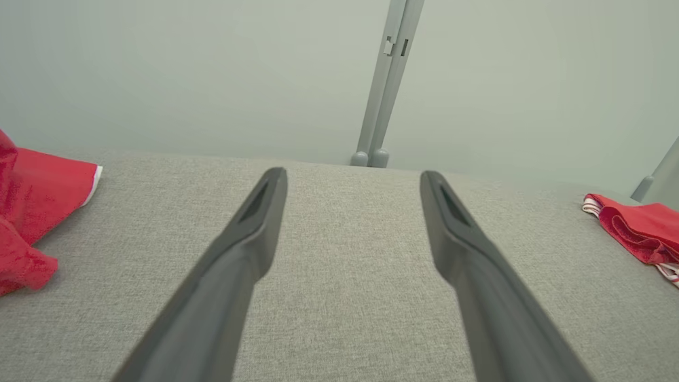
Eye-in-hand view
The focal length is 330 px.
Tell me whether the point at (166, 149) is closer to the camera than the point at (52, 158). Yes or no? no
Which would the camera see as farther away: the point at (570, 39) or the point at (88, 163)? point at (570, 39)
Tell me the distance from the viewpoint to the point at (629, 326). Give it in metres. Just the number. 0.286
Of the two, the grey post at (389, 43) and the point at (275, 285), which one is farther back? grey post at (389, 43)
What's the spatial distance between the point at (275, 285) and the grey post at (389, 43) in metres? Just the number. 0.546
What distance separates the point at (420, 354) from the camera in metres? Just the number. 0.230
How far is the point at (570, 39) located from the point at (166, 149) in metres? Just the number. 0.906
